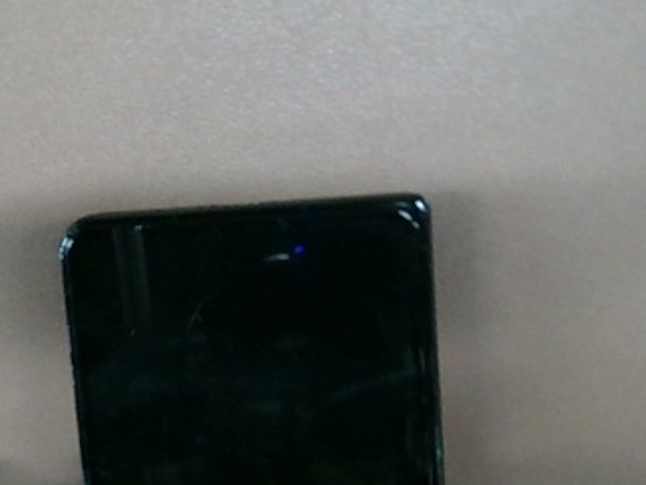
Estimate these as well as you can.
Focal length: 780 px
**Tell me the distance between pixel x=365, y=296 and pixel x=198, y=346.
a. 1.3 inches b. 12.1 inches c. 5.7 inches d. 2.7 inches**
a

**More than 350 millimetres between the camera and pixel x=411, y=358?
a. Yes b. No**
b

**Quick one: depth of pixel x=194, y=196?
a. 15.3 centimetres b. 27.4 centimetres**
a

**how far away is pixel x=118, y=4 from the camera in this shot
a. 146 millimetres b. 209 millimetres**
a

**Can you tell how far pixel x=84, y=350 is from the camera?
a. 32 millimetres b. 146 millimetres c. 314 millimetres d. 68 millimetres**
b

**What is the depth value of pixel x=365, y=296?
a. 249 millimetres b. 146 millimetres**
b

